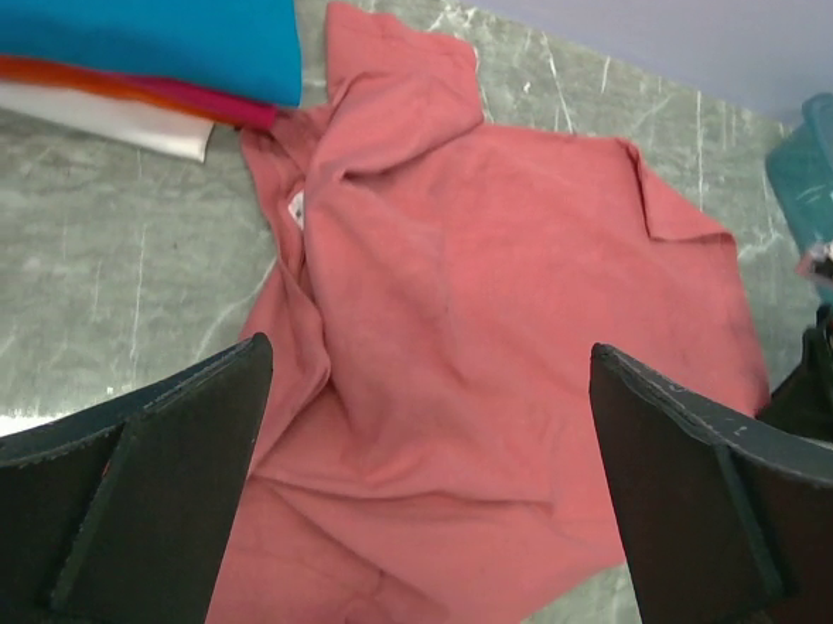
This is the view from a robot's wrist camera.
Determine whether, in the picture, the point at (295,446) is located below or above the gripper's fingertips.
Below.
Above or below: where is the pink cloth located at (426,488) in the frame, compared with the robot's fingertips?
Below.
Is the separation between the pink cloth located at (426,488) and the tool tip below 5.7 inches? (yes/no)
No.
